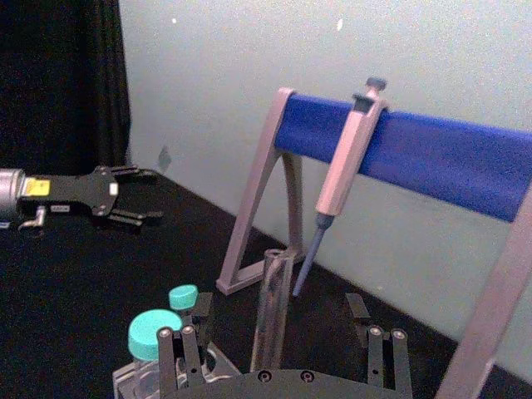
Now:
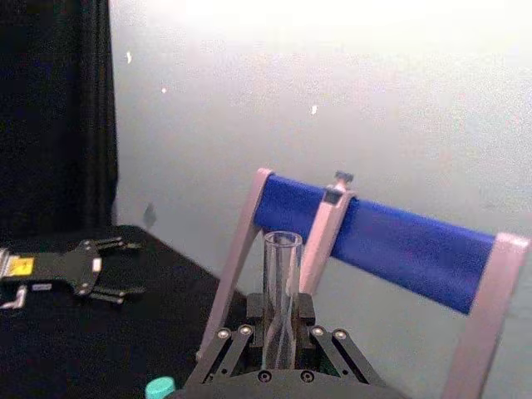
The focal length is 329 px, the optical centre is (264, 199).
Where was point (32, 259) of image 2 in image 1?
[48, 181]
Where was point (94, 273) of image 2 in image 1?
[111, 197]
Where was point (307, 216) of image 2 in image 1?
[333, 134]
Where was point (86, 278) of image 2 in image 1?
[104, 201]
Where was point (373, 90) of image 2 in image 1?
out of view
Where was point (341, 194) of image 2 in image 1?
[372, 102]
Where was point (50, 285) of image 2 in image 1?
[68, 207]
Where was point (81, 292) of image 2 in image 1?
[100, 213]
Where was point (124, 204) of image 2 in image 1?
[138, 148]
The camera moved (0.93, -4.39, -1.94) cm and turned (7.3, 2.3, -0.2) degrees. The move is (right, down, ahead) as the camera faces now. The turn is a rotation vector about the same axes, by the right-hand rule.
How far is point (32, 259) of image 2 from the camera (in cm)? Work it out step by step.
In image 1: (48, 181)
Lens distortion: small
Without the rotation = (48, 181) rotated by (-7.3, -2.3, 0.2) degrees = (28, 222)
Disparity in y = 222 - 259 = -37 px
Pixels from centre = 222 - 199 = 23 px
Depth = (focal length * move down - pixels from centre * move ahead) / disparity = (329 * (-4.39) - 23 * (-1.94)) / (-37) = (-1444.31 - (-44.62)) / (-37) = -1399.69 / (-37) = 37.8 cm
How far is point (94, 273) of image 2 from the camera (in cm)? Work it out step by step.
In image 1: (111, 197)
Lens distortion: small
Without the rotation = (111, 197) rotated by (-7.3, -2.3, 0.2) degrees = (93, 239)
Disparity in y = 239 - 273 = -34 px
Pixels from centre = 239 - 199 = 40 px
Depth = (focal length * move down - pixels from centre * move ahead) / disparity = (329 * (-4.39) - 40 * (-1.94)) / (-34) = (-1444.31 - (-77.6)) / (-34) = -1366.71 / (-34) = 40.2 cm
